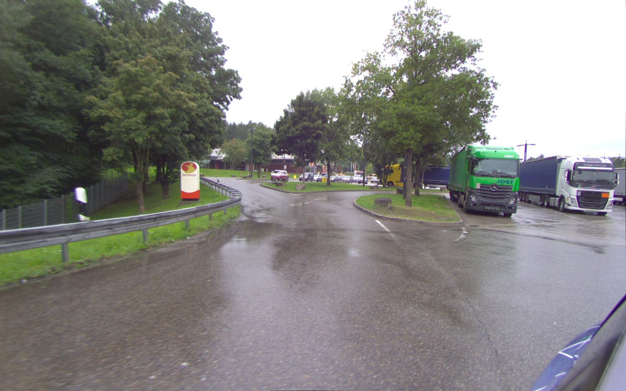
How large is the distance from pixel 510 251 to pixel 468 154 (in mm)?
13697

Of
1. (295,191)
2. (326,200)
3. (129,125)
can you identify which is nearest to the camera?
(129,125)

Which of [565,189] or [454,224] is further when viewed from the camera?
[565,189]

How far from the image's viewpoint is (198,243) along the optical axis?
7.84 m

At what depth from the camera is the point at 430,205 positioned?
61.9ft

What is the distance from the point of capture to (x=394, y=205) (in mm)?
16959

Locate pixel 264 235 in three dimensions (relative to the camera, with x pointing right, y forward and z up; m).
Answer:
(-1.26, 9.20, -1.20)

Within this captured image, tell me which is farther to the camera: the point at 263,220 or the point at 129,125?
the point at 129,125

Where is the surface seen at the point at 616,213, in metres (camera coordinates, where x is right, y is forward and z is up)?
(20.81, 21.90, -1.44)

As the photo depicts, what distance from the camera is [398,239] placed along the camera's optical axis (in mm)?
8945

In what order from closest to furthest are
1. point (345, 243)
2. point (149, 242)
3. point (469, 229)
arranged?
1. point (149, 242)
2. point (345, 243)
3. point (469, 229)

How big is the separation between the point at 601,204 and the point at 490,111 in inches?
447

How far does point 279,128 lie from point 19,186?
2168 cm

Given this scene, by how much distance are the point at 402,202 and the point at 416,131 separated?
13.5 ft

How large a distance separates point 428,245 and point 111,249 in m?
7.31

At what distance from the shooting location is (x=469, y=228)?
1199 cm

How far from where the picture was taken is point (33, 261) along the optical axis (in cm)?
553

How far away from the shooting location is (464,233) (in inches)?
412

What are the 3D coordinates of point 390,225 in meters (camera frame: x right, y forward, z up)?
(2.96, 11.71, -1.19)

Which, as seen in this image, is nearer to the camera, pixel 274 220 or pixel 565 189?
pixel 274 220

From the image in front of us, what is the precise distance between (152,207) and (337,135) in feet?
99.4

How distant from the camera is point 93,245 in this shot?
6.88 metres

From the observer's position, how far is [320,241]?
854cm
